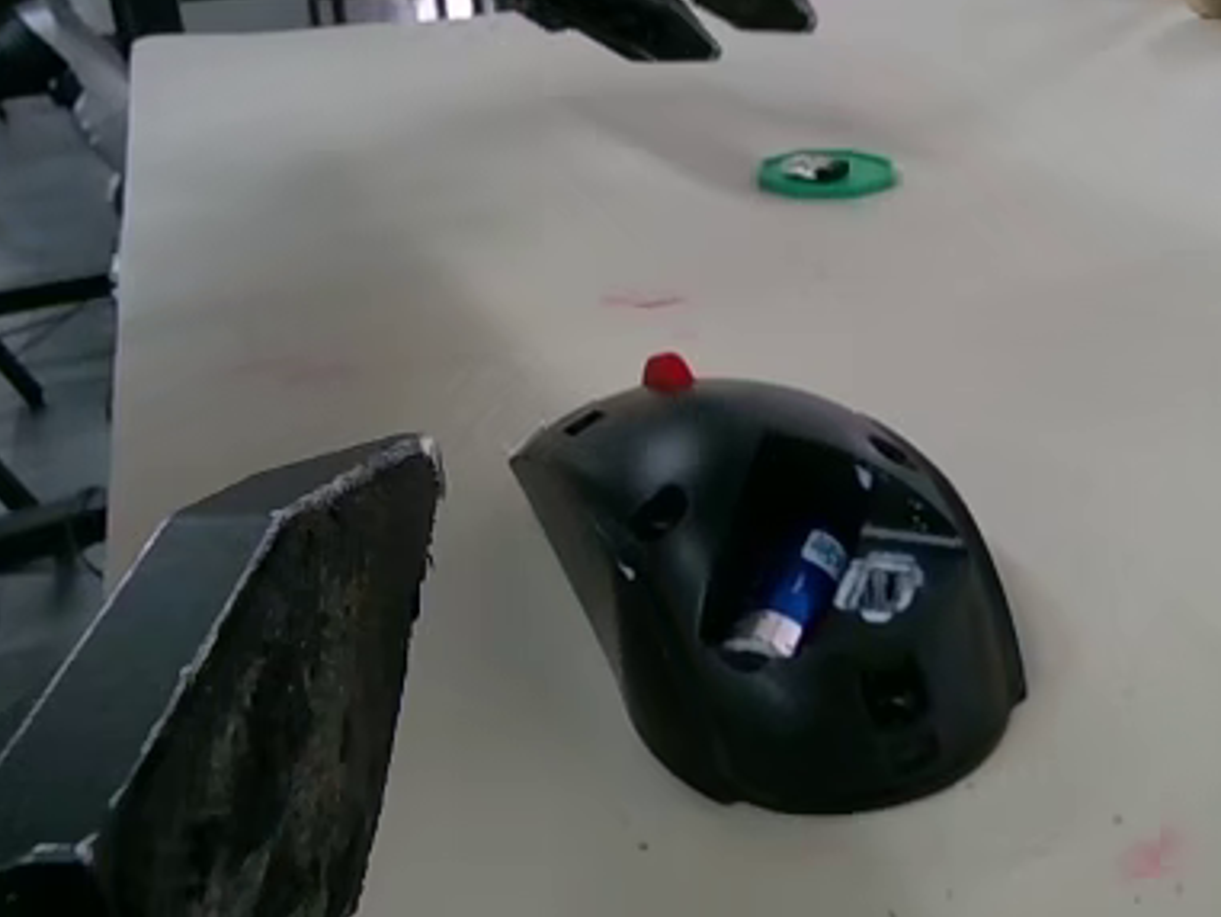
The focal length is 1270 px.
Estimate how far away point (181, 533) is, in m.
0.072
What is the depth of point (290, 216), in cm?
42.2
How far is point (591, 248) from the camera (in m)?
0.389
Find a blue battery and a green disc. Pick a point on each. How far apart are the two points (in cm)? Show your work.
Blue battery: pixel (802, 581), depth: about 18.3 cm
Green disc: pixel (818, 171), depth: about 44.4 cm
Gap across the image: about 10.7 cm
Depth gap = 44.4 - 18.3 = 26.1 cm
Distance = sqrt(gap across the image^2 + depth gap^2) = sqrt(10.7^2 + 26.1^2) = 28.2 cm
